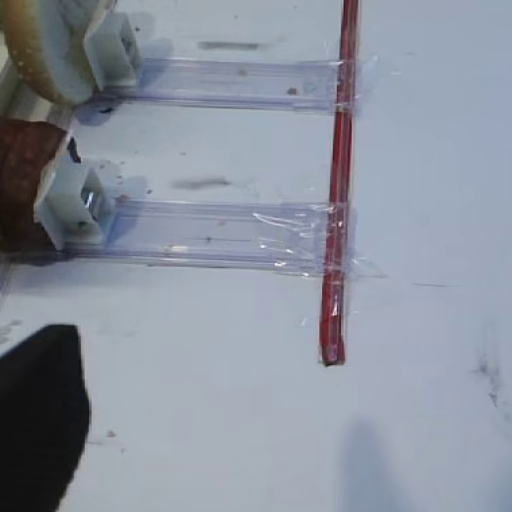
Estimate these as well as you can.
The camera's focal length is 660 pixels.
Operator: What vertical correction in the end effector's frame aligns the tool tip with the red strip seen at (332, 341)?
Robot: 10.1 cm down
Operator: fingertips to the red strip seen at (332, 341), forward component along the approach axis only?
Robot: 15.8 cm
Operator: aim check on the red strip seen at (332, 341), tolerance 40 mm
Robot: Nope
